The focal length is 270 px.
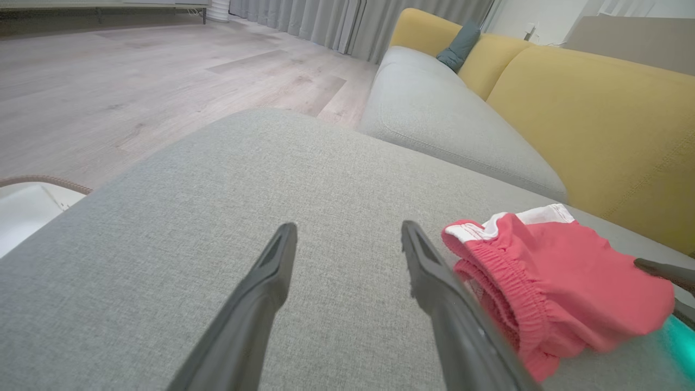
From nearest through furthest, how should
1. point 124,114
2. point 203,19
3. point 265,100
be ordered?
point 124,114 → point 265,100 → point 203,19

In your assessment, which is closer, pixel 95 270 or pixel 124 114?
pixel 95 270

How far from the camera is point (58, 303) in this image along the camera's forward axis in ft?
0.503

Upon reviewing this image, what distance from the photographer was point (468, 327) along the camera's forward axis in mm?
63

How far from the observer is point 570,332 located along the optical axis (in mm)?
168

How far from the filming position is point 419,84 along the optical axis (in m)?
1.019

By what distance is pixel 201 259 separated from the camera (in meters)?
0.193

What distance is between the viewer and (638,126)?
1.930 ft

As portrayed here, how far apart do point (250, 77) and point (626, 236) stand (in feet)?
6.107

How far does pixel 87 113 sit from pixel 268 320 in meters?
1.280

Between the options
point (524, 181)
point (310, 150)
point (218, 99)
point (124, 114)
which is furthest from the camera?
point (218, 99)

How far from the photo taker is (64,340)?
140mm

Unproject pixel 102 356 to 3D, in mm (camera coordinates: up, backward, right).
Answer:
(-83, -140, -136)

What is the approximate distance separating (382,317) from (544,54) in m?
1.442

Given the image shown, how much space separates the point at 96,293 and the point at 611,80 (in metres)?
1.153

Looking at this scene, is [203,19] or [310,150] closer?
[310,150]

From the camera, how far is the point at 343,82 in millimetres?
2234

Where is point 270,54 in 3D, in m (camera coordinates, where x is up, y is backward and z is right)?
(1.339, -2.283, -0.669)

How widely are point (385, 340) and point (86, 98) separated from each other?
139.5 cm

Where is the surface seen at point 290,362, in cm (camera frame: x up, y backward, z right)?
(-9.5, -16.0, -3.5)

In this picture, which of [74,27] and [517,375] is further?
[74,27]

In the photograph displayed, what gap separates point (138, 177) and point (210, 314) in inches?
6.97

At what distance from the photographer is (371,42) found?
11.029 ft
